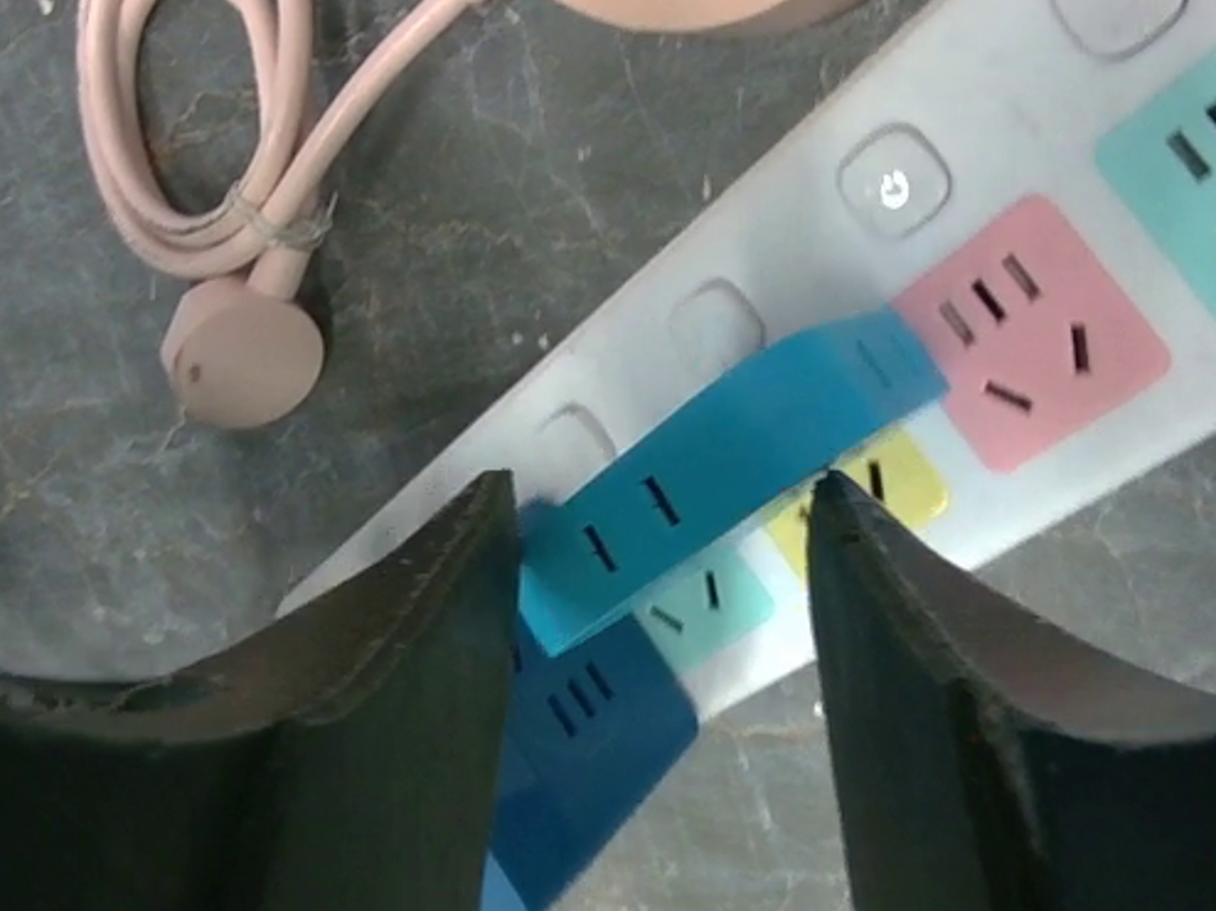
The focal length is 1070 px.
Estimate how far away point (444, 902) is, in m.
0.100
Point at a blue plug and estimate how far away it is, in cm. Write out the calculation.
Pixel: (845, 375)
Edge pixels: (675, 415), (747, 518)
Size in pixels = √((747 − 675)² + (518 − 415)²) = 126 px
Actual size ≈ 1.7 cm
Distance from the camera = focal length × actual size ÷ size in pixels = 1070 × 1.7 ÷ 126 = 14.4 cm
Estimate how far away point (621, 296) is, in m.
0.201
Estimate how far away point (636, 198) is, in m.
0.227
